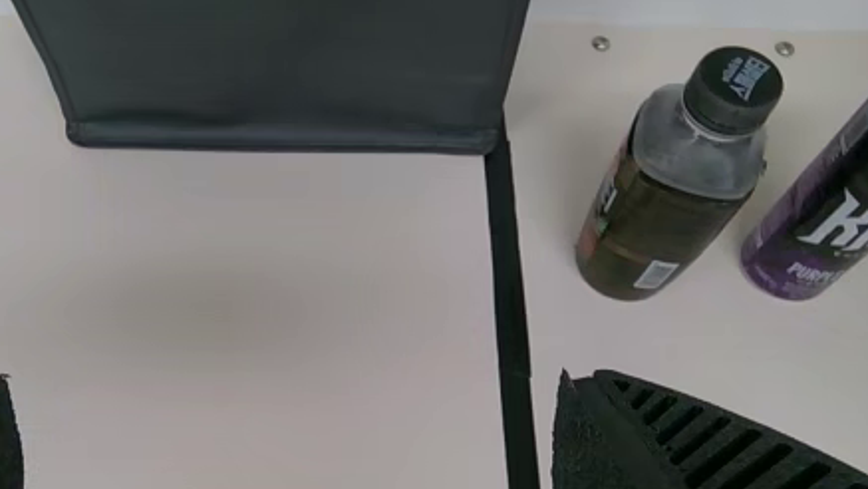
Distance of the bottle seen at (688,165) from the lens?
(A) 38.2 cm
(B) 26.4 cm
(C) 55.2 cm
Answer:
A
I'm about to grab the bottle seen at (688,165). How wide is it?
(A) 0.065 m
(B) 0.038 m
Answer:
A
